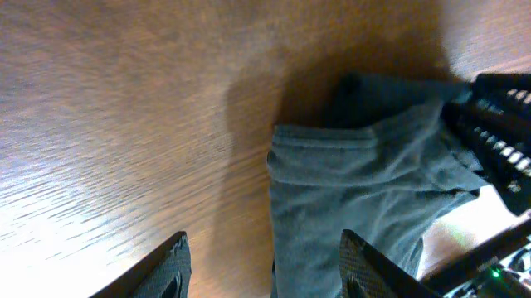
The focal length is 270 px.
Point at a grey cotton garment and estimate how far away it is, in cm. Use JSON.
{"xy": [373, 174], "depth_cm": 16.8}
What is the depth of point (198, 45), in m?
0.12
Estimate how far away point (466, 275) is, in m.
0.42
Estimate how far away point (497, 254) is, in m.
0.43
